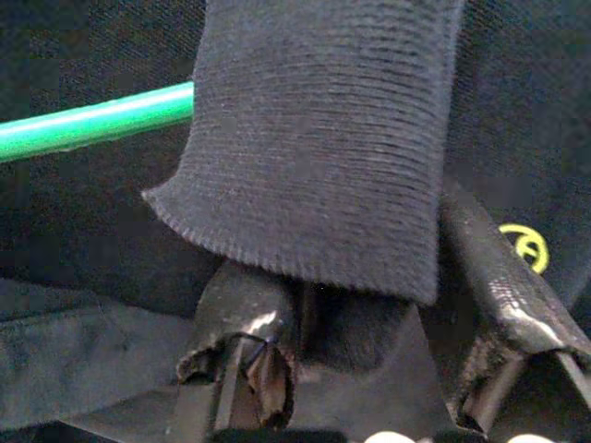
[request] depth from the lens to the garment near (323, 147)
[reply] 58 millimetres
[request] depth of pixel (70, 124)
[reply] 77 millimetres
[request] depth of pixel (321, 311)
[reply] 71 millimetres
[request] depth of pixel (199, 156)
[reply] 66 millimetres
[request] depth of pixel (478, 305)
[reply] 56 millimetres
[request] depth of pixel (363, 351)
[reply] 69 millimetres
